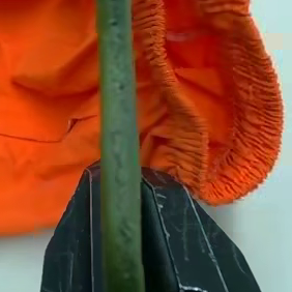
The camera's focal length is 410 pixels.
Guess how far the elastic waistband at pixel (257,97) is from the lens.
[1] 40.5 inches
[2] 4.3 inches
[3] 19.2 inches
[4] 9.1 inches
[2]

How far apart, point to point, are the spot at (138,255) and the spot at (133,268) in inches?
0.1 inches.

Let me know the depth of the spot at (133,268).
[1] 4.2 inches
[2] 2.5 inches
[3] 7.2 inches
[2]

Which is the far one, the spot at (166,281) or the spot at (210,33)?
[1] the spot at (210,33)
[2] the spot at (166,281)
[1]

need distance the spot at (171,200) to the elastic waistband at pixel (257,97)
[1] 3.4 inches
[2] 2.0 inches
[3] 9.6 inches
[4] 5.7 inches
[2]

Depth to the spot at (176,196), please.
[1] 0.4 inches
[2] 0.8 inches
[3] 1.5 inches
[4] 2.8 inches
[4]

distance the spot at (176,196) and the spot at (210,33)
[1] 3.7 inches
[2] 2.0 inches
[2]

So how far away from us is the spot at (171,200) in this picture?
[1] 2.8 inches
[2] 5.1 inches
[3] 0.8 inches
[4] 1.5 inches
[1]

